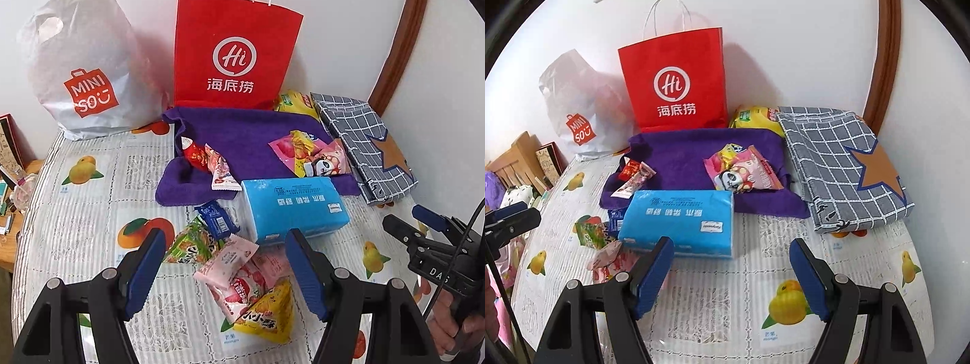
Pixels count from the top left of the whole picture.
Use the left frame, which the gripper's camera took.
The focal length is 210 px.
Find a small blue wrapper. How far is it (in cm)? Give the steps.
Location: (217, 218)
Edges: (203, 204), (228, 236)
Size in pixels = √((228 - 203)² + (236 - 204)²) = 41 px
True size ≈ 5.6 cm
Depth = focal length × true size / size in pixels = 210 × 5.6 / 41 = 28.7 cm
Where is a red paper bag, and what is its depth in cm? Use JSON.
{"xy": [234, 53], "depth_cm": 34.6}
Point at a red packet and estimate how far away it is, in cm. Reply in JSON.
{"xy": [195, 154], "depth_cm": 32.8}
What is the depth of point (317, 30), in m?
0.42
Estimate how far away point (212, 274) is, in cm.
22.2
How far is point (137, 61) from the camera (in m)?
0.31
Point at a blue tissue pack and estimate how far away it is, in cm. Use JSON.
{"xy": [292, 208], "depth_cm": 26.3}
